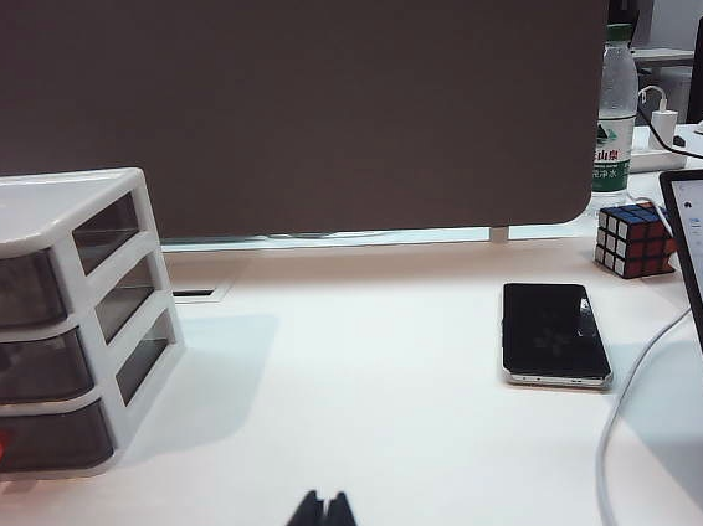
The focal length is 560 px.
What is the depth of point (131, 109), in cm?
62.5
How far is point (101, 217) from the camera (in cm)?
38.5
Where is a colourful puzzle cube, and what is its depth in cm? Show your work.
Position in the image: (637, 238)
Edge pixels: (628, 204), (638, 277)
Size in pixels = sqrt((638 - 628)^2 + (277 - 204)^2) = 74 px
Real size: about 7.4 cm
Depth = focal length * real size / size in pixels = 560 * 7.4 / 74 = 56.0 cm
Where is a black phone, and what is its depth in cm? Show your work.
Position in the image: (553, 333)
Edge pixels: (502, 336), (600, 336)
Size in pixels = 600 - 502 = 98 px
Real size: about 7.6 cm
Depth = focal length * real size / size in pixels = 560 * 7.6 / 98 = 43.4 cm
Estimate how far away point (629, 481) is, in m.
0.324
